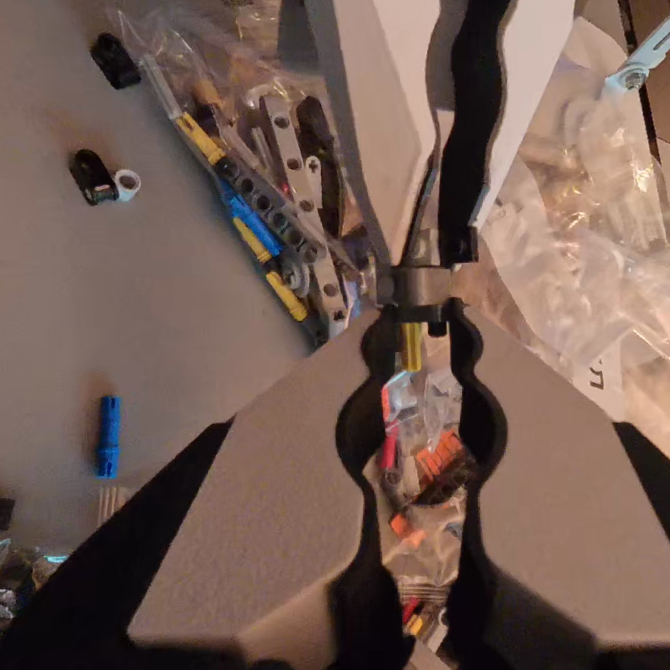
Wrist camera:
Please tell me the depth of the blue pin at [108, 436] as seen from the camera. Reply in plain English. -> The z-distance from the camera to the blue pin at [108, 436] is 17.8 cm.
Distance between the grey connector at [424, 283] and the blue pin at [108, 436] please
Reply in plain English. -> The distance from the grey connector at [424, 283] to the blue pin at [108, 436] is 10.7 cm.
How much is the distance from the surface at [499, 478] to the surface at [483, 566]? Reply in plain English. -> The distance from the surface at [499, 478] to the surface at [483, 566] is 1.5 cm.
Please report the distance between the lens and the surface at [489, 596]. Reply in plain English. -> Seen from the camera, the surface at [489, 596] lies at a depth of 6.7 cm.
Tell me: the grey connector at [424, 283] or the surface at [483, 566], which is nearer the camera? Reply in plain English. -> Of the grey connector at [424, 283] and the surface at [483, 566], the lower depth value goes to the surface at [483, 566].
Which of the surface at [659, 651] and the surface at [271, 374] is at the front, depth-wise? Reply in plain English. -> Out of the surface at [659, 651] and the surface at [271, 374], closest to the camera is the surface at [659, 651].
